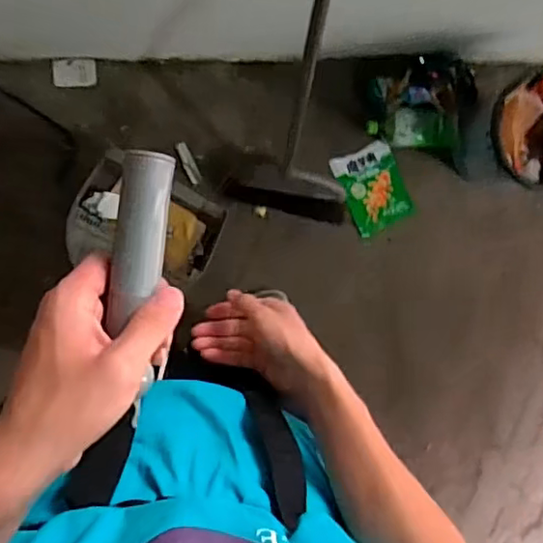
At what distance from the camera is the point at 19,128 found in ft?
4.155

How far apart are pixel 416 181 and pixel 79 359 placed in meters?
1.189

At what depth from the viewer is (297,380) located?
518 millimetres

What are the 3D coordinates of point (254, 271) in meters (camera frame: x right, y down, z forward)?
(-0.038, -0.001, 1.346)

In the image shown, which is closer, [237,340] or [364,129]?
[237,340]

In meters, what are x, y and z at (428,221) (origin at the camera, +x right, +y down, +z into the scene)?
(0.372, -0.118, 1.390)

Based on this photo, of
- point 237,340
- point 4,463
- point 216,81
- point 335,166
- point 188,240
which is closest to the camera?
point 4,463

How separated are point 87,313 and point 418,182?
3.832 feet

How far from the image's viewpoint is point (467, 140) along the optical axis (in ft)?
4.334

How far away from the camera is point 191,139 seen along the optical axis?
4.358ft

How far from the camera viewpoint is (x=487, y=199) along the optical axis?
1.398 m

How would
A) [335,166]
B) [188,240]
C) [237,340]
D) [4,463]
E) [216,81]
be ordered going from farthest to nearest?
1. [335,166]
2. [216,81]
3. [188,240]
4. [237,340]
5. [4,463]

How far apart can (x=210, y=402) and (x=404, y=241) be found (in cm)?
98.2

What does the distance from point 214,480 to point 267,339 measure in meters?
0.148

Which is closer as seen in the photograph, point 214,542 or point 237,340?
point 214,542

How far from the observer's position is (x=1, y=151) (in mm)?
1279

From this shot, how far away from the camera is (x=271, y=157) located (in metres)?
1.273

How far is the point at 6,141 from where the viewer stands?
1.273 meters

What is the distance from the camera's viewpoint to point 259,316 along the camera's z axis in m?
0.551

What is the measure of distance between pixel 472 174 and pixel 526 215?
187mm

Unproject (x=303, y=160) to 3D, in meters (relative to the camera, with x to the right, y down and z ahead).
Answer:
(0.075, -0.255, 1.370)

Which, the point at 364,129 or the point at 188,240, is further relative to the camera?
the point at 364,129

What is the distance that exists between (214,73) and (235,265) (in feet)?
1.340
